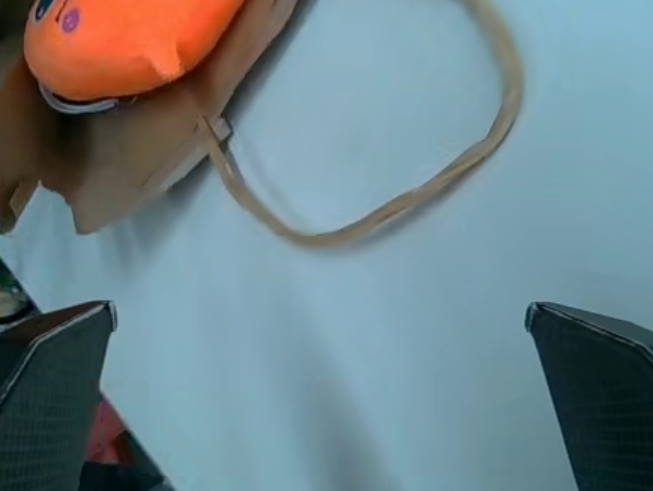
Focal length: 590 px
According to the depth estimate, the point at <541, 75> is 5.6 inches from the camera.
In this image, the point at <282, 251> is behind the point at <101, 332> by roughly 3.9 inches.
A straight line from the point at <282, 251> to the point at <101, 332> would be 4.1 inches long.
